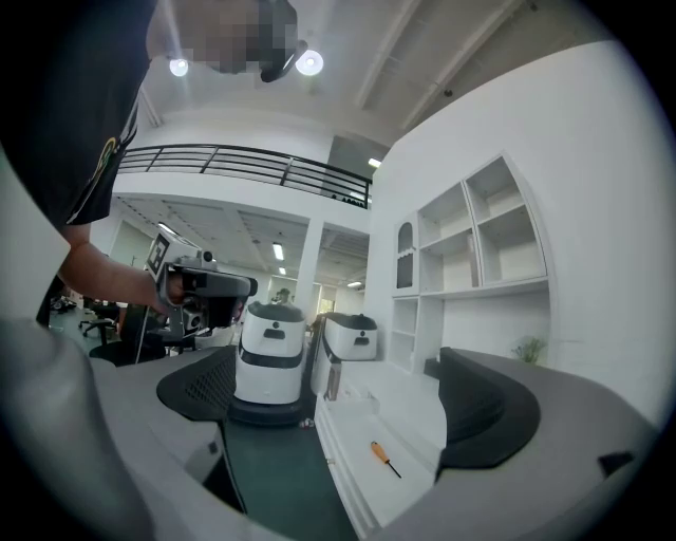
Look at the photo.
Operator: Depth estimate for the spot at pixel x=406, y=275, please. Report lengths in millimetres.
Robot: 1090 mm.
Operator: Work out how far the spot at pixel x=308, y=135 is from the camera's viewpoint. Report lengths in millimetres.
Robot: 2901 mm.
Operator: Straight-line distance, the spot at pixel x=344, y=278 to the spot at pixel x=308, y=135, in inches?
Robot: 187.9 in.
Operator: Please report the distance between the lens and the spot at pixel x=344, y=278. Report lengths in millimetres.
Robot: 6221 mm.
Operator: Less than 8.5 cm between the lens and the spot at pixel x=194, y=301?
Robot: Nope.
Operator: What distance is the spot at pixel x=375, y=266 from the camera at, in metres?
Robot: 2.140 m.
